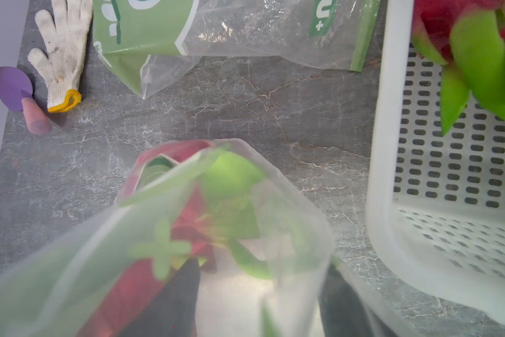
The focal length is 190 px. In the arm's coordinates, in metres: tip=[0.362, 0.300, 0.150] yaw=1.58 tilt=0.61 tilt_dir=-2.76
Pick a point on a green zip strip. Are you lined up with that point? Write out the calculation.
Green zip strip: pixel (366, 14)
Going straight down, the gripper lands at: (285, 220)
Error right in the image ≈ 0.078 m
Error up in the image ≈ 0.178 m
Image right, in the arm's axes = (cos(yaw), sin(yaw)) = (cos(1.58), sin(1.58)) = (-0.009, 1.000)
Image up, in the arm's axes = (-sin(yaw), cos(yaw)) = (-1.000, -0.009)
Move = error right × image right + error up × image up = 0.078 × (-0.009, 1.000) + 0.178 × (-1.000, -0.009) = (-0.179, 0.076) m
Goal = tip + move = (0.362, 0.300) + (-0.179, 0.076) = (0.183, 0.376) m
Distance to move = √((-0.179)² + 0.076²) = 0.194 m
Lined up (within 0.02 m)? 0.194 ≥ 0.02, so no
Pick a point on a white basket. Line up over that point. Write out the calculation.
White basket: pixel (447, 226)
Going straight down, the gripper lands at: (285, 220)
Error right in the image ≈ 0.139 m
Error up in the image ≈ 0.008 m, ignoring height (the point only appears below the landing spot because of the viewpoint)
Image right, in the arm's axes = (cos(yaw), sin(yaw)) = (cos(1.58), sin(1.58)) = (-0.009, 1.000)
Image up, in the arm's axes = (-sin(yaw), cos(yaw)) = (-1.000, -0.009)
Move = error right × image right + error up × image up = 0.139 × (-0.009, 1.000) + 0.008 × (-1.000, -0.009) = (-0.009, 0.139) m
Goal = tip + move = (0.362, 0.300) + (-0.009, 0.139) = (0.353, 0.439) m
Distance to move = √((-0.009)² + 0.139²) = 0.139 m
Lined up already (within 0.02 m)? 0.139 ≥ 0.02, so no
